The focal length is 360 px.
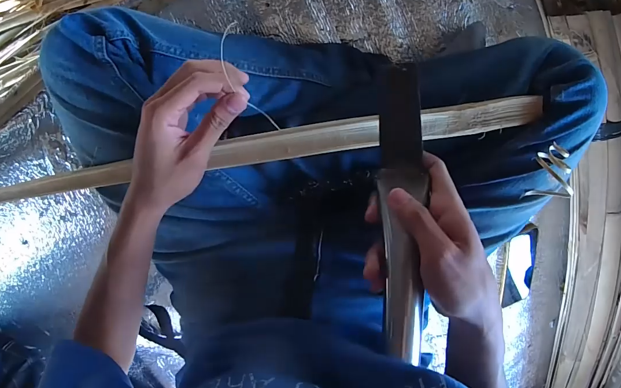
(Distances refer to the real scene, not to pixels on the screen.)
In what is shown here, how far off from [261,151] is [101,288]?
0.653 ft

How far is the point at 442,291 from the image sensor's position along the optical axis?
0.223m

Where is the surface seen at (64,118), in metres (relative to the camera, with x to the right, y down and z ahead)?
(-0.251, -0.076, 0.295)

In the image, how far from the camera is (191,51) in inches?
12.42

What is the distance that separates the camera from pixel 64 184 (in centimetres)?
32.6

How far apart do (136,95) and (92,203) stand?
0.233 m

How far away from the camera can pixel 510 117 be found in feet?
0.908

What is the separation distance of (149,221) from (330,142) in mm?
166

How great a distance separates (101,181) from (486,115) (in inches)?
15.04

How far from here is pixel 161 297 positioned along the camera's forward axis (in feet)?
1.642

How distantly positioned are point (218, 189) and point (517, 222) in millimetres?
316

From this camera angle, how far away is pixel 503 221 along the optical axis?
0.328 meters

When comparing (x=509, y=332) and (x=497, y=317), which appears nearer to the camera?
(x=497, y=317)

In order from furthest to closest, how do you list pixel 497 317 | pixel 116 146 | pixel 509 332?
pixel 509 332, pixel 116 146, pixel 497 317

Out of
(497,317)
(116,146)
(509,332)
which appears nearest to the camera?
(497,317)

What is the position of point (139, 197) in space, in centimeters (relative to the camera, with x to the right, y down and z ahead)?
(-13.5, 0.4, 26.0)

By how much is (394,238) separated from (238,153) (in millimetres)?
146

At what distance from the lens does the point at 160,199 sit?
0.859 ft

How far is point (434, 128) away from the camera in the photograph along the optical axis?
0.946ft

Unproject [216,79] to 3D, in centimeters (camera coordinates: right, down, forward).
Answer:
(-6.7, -8.2, 24.0)

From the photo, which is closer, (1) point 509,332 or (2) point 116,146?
(2) point 116,146

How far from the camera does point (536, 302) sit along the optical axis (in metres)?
0.602
